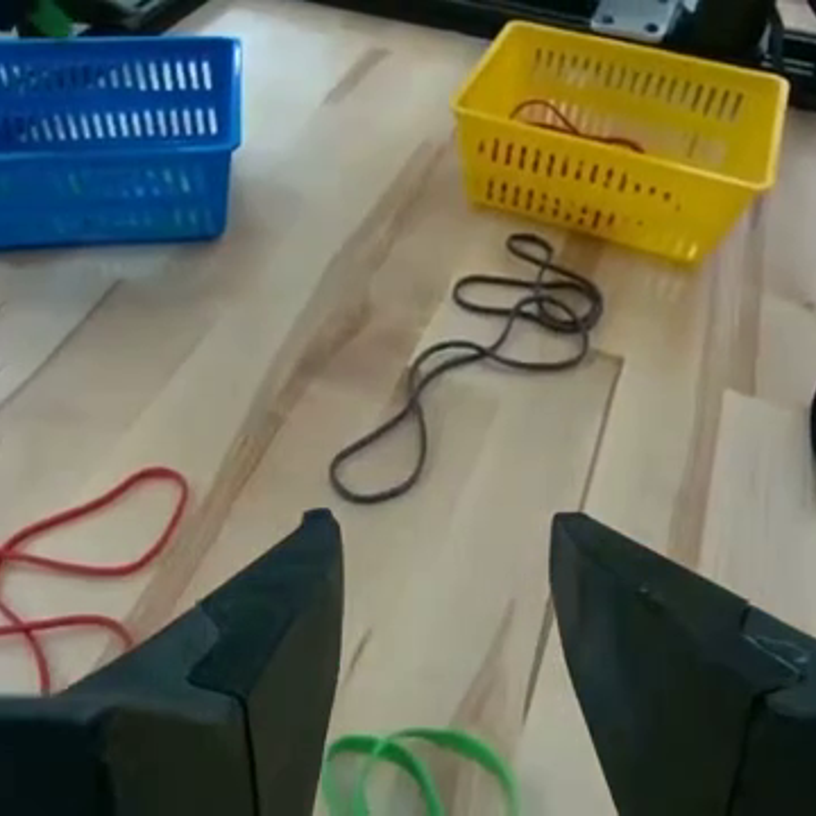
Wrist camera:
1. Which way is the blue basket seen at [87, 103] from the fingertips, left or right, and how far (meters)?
Left by 0.173 meters.
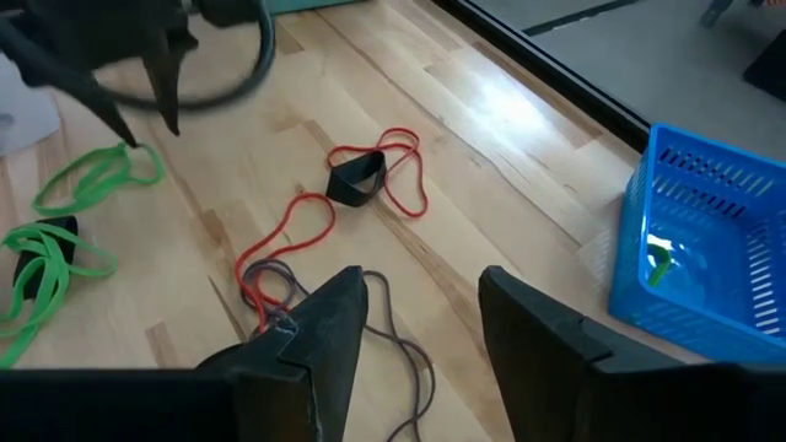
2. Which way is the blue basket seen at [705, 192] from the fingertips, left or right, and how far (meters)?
Right by 0.232 meters.
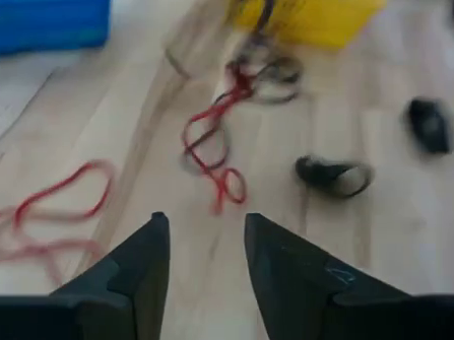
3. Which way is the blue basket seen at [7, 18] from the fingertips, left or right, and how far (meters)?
Left by 0.152 meters.
